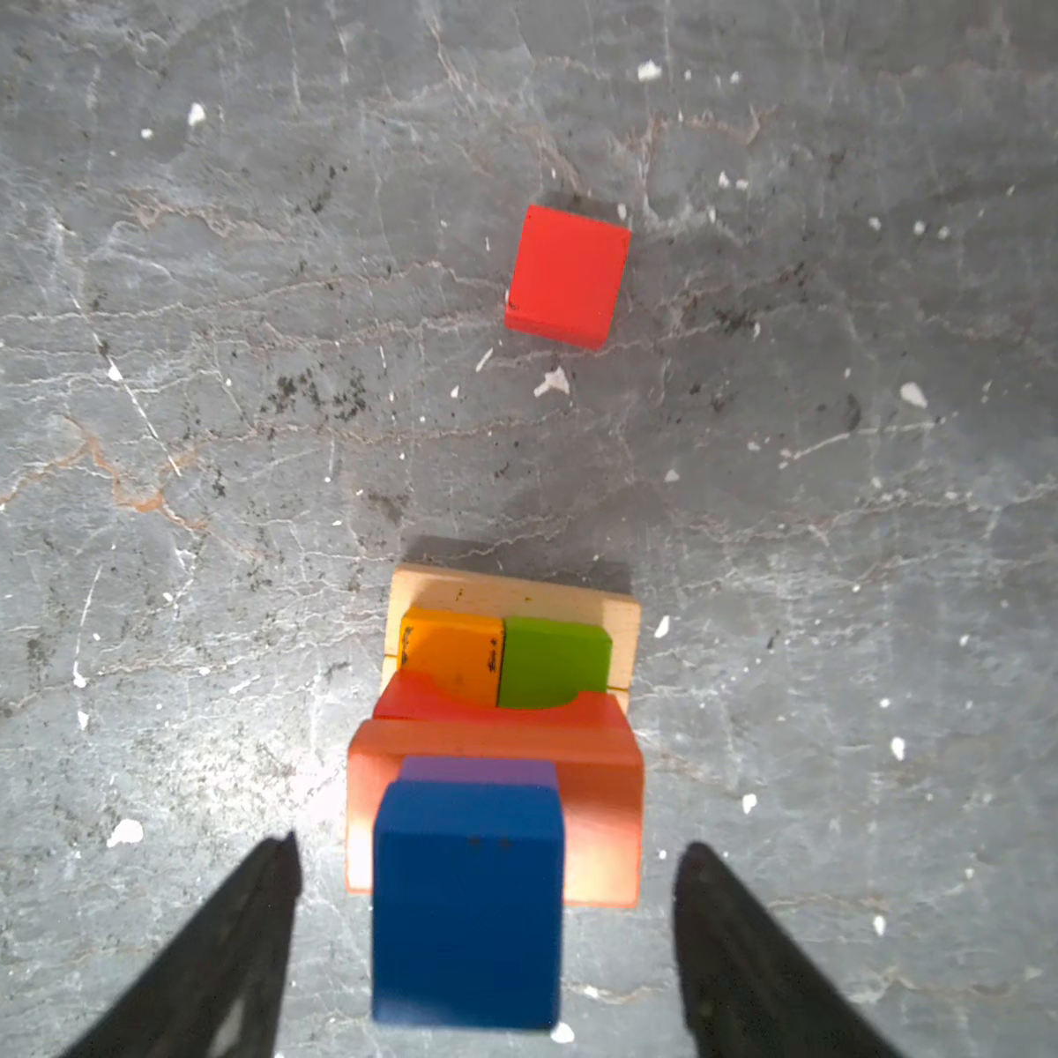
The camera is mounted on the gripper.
Using the green block near x=555, y=658 as the baseline, is the blue cube near x=469, y=905 closer to the camera or farther from it? closer
In the displayed image, does the red cube near x=567, y=275 lie down or up relative to the purple cube near x=476, y=771? up
Robot gripper fingers open to 0.016 m: is the red cube near x=567, y=275 narrow enough to fit between them? Yes or no? no
If the green block near x=555, y=658 had to go to where the purple cube near x=476, y=771 is, what would the move be in the camera's left/right, up/down and forward/back directions? I need it in metres. left 0.021, down 0.009 and back 0.052
Relative to the blue cube near x=469, y=905, where is the orange block near x=454, y=654 along the camera's left/right, up/down and forward/back axes? I need it in metres. left 0.006, up 0.021 and forward 0.073
